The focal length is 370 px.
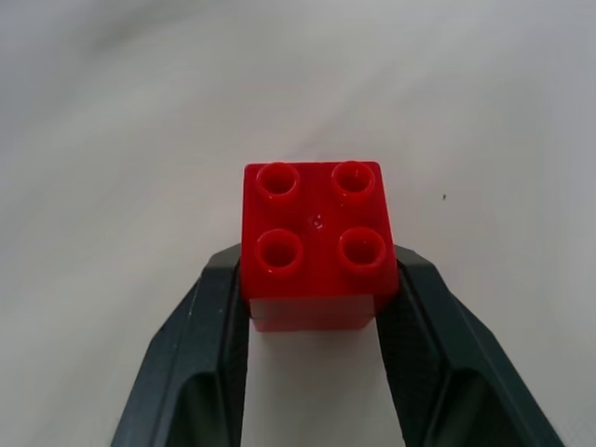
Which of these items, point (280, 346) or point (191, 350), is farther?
point (280, 346)

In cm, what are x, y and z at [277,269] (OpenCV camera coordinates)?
(-0.3, 0.9, 7.0)

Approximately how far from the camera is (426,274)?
2.83 inches

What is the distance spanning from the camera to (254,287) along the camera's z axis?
0.071m

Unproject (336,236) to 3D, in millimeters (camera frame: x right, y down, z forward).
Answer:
(9, 3, 75)

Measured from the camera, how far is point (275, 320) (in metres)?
0.088

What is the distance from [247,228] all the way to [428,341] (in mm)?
40

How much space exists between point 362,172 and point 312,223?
0.016 m

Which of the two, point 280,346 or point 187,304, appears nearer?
point 187,304

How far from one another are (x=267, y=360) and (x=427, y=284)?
43mm

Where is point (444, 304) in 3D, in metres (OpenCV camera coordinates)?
(0.027, 0.015, 0.065)

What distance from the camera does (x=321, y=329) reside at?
8.8 centimetres

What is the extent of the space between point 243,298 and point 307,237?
18 millimetres

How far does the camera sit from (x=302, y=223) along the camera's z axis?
0.251 feet

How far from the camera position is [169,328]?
0.063 meters

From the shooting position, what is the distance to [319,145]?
0.463ft

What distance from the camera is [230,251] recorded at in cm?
8.4

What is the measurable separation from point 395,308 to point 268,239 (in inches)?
1.14

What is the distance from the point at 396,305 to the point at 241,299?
3.1cm

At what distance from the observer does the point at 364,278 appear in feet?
0.233
